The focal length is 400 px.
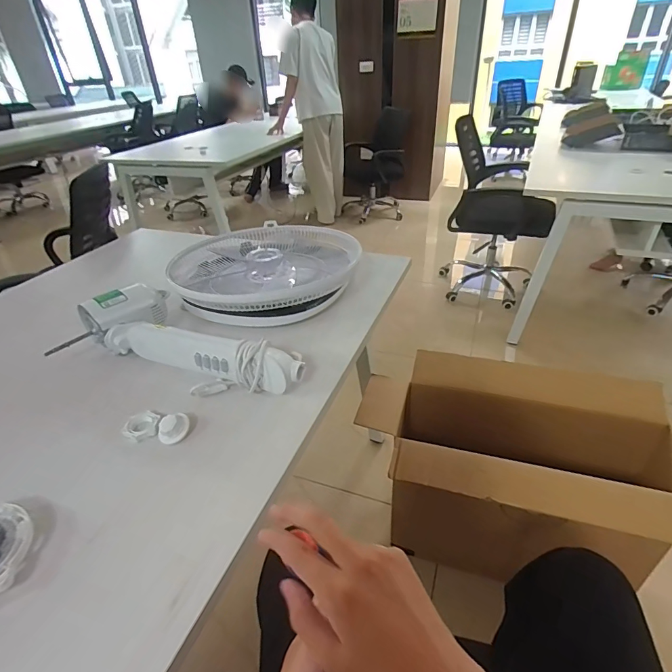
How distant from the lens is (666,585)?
117.2 cm

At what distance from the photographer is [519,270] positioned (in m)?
2.677

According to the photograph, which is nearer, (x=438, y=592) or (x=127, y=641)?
(x=127, y=641)

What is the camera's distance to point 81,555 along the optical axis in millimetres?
493

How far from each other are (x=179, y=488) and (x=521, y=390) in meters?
0.927

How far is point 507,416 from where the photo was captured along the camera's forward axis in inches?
45.29

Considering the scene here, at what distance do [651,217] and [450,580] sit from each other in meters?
1.670

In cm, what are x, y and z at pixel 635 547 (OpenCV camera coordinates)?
(70.3, 49.6, 95.1)

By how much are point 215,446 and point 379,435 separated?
1100 millimetres

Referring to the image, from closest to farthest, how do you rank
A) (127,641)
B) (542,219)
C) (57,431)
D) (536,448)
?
(127,641), (57,431), (536,448), (542,219)

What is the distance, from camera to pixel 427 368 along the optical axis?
1156 millimetres

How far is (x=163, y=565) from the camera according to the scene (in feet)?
1.560

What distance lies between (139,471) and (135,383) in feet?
0.981

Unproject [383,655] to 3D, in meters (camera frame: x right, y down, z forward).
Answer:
(0.030, 0.201, 0.255)

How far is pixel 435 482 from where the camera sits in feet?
2.795

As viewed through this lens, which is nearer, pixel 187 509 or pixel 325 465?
pixel 187 509

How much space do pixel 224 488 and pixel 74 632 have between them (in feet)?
0.680

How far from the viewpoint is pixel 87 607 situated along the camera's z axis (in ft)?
1.478

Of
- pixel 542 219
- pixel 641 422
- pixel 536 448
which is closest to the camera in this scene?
pixel 641 422

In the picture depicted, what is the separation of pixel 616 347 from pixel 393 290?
1.833 meters

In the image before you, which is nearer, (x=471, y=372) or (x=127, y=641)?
(x=127, y=641)

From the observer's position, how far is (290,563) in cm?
29.9

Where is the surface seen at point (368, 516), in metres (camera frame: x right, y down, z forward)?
(0.110, 0.617, 1.382)
